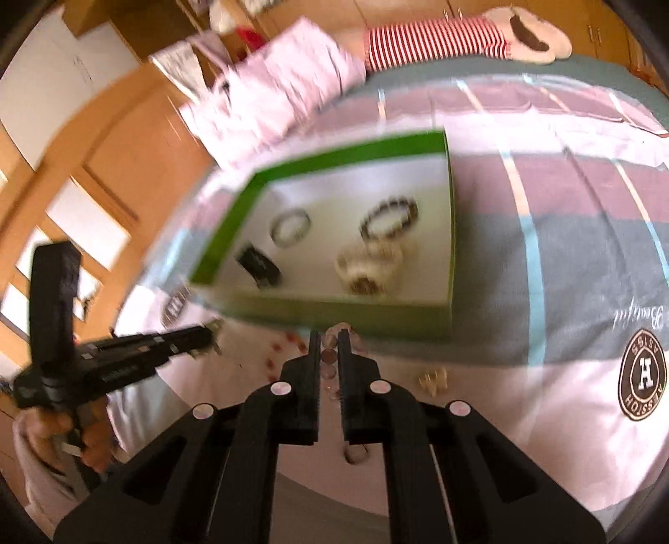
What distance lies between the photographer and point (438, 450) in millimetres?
61

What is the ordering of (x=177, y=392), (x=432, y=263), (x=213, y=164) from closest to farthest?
(x=432, y=263), (x=177, y=392), (x=213, y=164)

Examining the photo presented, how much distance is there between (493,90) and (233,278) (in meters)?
0.636

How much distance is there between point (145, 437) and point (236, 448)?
388 mm

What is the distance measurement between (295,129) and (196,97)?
1.240 ft

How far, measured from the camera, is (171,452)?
0.049 meters

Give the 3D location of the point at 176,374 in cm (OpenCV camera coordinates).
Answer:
(-22.2, 14.6, 30.2)

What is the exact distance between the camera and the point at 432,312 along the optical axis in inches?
5.87

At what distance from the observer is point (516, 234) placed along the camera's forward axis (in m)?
0.207

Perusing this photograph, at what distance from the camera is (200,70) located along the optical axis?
0.579 meters

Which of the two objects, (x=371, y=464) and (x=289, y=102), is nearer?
(x=371, y=464)

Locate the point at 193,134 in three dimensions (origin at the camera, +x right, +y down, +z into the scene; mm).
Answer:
(-427, -431, 638)

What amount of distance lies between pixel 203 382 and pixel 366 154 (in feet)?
1.141

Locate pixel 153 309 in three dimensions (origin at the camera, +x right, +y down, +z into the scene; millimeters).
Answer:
(-346, 73, 413)

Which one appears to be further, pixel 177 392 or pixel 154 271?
pixel 154 271

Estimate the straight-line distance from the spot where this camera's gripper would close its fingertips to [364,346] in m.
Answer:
0.099

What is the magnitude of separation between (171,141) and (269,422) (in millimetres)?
807

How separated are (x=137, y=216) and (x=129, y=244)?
77 mm

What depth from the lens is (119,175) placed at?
456mm

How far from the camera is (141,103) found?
1.503 ft

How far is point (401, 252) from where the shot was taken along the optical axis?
0.768ft

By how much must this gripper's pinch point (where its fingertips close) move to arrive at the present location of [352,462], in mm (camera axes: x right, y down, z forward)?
(16, 115, 35)

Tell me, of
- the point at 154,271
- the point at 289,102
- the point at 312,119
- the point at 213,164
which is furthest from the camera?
the point at 213,164

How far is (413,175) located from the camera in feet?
0.964

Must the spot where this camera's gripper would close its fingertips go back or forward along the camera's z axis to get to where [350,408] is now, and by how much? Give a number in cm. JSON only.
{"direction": "back", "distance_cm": 5.6}

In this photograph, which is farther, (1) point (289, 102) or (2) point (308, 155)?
(1) point (289, 102)

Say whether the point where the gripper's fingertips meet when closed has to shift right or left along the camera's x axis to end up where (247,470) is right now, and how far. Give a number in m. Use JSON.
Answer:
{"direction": "left", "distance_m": 0.021}
